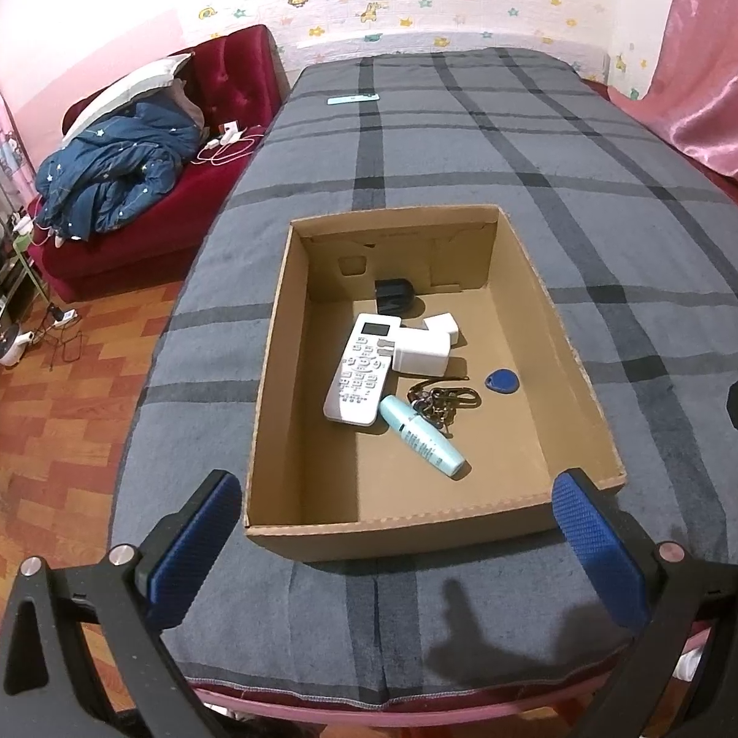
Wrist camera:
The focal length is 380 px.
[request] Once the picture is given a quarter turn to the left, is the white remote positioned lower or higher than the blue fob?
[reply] lower
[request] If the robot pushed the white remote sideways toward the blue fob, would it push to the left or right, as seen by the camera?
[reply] right
